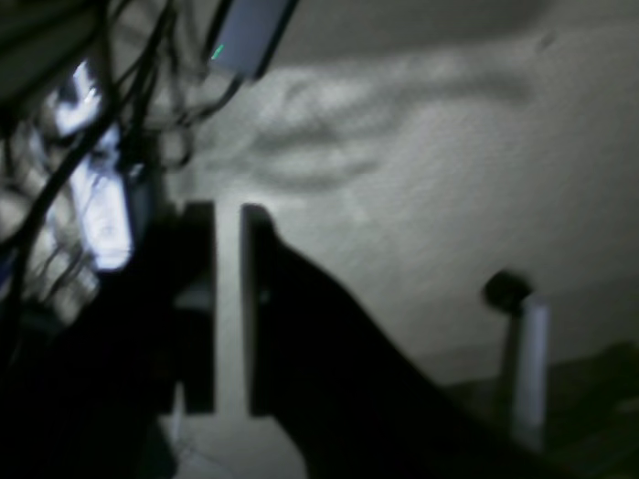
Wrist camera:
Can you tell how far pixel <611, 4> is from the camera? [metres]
I'd estimate 0.519 m.
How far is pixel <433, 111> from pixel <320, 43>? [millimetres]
Looks like 127 mm.
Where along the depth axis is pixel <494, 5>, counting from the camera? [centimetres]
I'd estimate 50.1 cm.
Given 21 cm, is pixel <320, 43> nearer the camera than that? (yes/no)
No
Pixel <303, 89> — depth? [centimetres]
The depth is 49.0 cm.
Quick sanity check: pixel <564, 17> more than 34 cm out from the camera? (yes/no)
Yes
